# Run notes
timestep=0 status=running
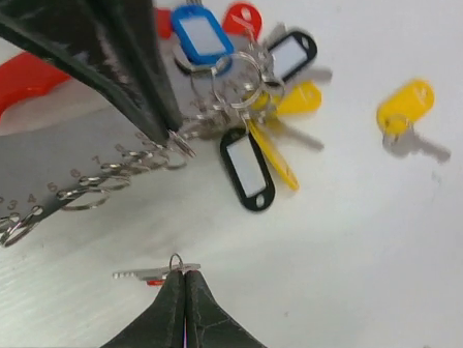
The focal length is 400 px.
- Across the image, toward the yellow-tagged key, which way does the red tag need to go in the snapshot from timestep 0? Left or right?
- right
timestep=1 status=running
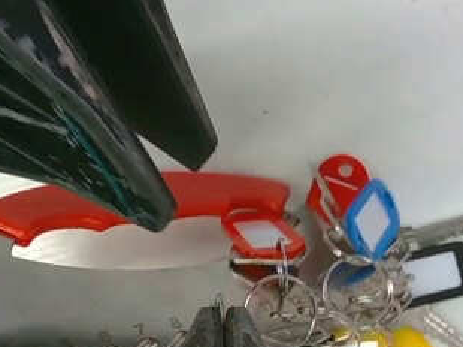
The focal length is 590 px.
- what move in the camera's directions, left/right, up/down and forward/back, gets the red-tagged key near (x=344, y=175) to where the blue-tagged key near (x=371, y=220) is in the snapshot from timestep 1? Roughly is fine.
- right 7 millimeters, down 19 millimeters and back 15 millimeters
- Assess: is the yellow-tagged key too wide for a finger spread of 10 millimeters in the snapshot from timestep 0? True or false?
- true
